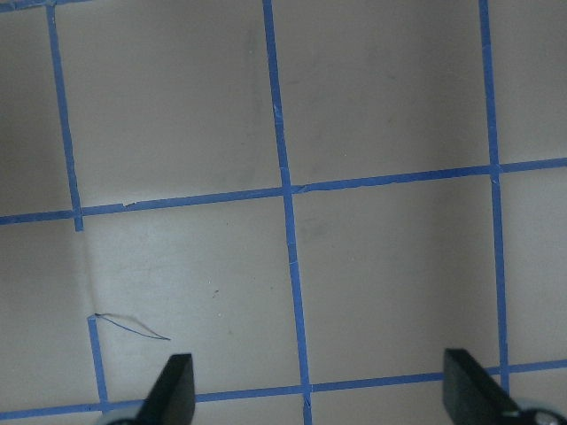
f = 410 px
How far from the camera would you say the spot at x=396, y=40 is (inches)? Somewhere near 18 inches.
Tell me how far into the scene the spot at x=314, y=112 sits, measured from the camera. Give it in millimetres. That's 468 millimetres.
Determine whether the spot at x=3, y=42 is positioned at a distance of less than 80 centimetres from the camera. Yes.
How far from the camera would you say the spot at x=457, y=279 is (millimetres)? Roughly 484 millimetres.
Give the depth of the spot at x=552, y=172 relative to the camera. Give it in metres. 0.47 metres from the camera.
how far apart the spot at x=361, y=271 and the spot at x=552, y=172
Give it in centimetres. About 25 centimetres, straight-line.
